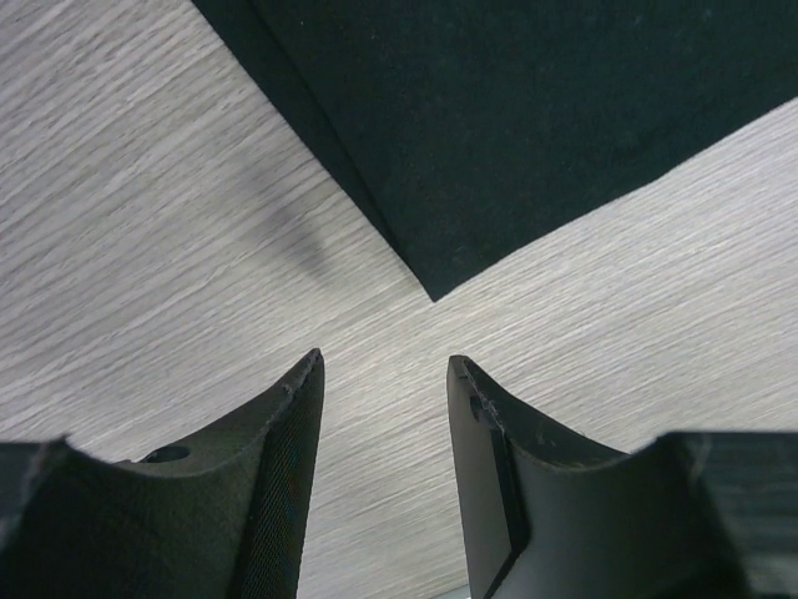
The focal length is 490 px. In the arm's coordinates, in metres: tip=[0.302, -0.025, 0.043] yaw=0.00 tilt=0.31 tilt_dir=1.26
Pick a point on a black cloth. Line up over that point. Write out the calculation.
Black cloth: at (478, 124)
Spot straight below the gripper: (380, 302)
Error right in the image: about 0.028 m
Error up in the image: about 0.063 m
Image right, in the arm's axes = (cos(yaw), sin(yaw)) = (cos(0.00), sin(0.00)) = (1.000, 0.000)
Image up, in the arm's axes = (-sin(yaw), cos(yaw)) = (0.000, 1.000)
Move = error right * image right + error up * image up = 0.028 * (1.000, 0.000) + 0.063 * (0.000, 1.000) = (0.028, 0.063) m
Goal = tip + move = (0.302, -0.025) + (0.028, 0.063) = (0.330, 0.038) m
Distance to move = sqrt(0.028^2 + 0.063^2) = 0.069 m
Lined up to begin with (within 0.02 m)? 0.069 >= 0.02, so no
